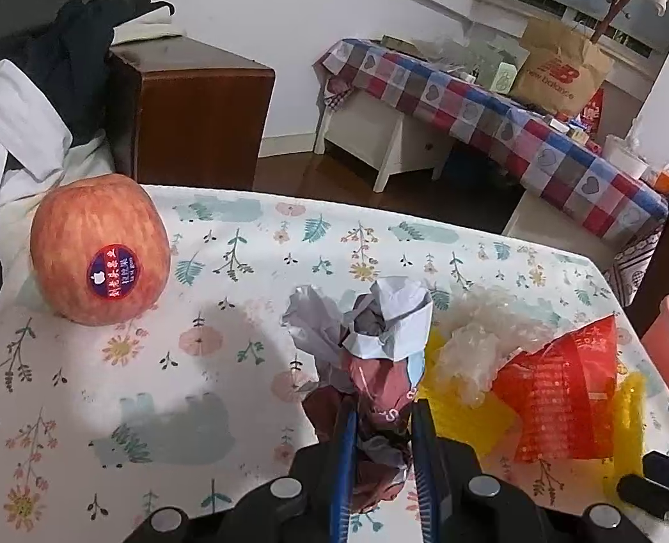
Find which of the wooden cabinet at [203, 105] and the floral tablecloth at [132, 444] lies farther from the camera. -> The wooden cabinet
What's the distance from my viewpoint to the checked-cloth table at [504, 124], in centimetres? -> 104.8 cm
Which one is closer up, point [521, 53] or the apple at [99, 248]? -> The apple at [99, 248]
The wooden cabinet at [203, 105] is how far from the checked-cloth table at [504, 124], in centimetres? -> 93.8 cm
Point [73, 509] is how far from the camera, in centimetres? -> 11.4 cm
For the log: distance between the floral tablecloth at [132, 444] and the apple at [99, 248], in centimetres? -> 8.7 cm
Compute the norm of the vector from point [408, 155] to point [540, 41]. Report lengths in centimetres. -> 71.7 cm
